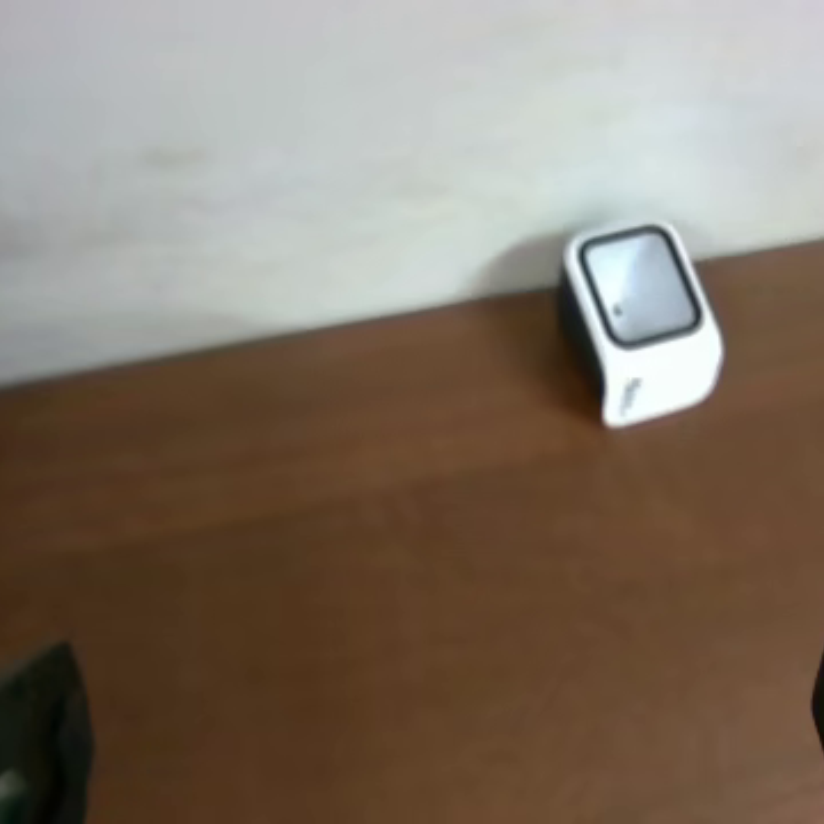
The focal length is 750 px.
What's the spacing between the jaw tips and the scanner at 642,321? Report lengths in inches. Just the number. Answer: 17.7
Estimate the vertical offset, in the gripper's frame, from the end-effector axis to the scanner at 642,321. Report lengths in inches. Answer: down: 3.8
